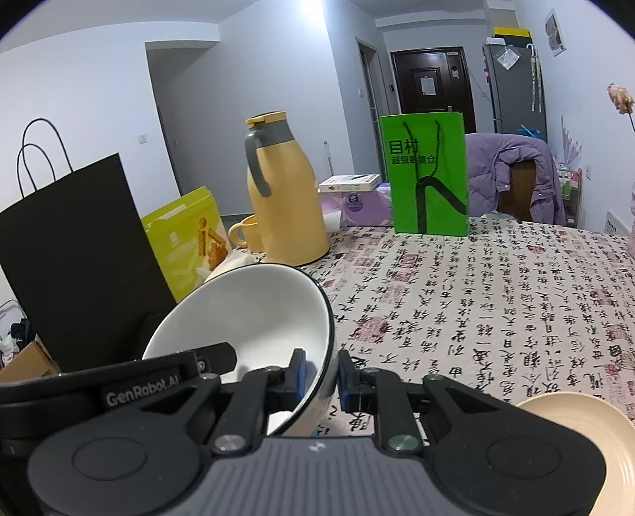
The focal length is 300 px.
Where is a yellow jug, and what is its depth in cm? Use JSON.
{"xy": [281, 180], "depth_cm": 53.5}
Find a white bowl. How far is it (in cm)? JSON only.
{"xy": [270, 310], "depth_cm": 17.4}
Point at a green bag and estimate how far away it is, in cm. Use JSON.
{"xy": [424, 145], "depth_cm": 54.8}
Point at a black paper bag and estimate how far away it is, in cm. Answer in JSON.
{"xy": [78, 260], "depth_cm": 34.5}
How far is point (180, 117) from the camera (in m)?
3.365
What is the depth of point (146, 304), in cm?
47.4
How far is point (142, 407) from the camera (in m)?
0.068
